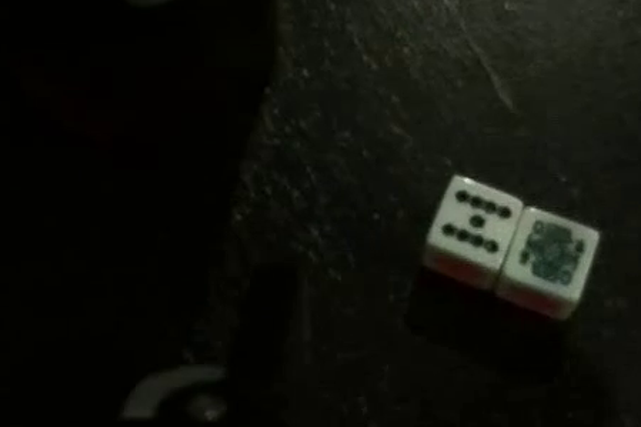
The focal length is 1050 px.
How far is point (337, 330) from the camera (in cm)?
21.3
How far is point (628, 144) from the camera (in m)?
0.229
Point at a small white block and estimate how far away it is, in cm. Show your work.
Pixel: (478, 210)
Endpoints: (454, 279), (489, 187)
Size in pixels = sqrt((489 - 454)**2 + (279 - 187)**2) = 98 px
Real size ~ 2.0 cm
Distance = focal length * real size / size in pixels = 1050 * 2.0 / 98 = 21.4 cm
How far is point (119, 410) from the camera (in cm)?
20.3
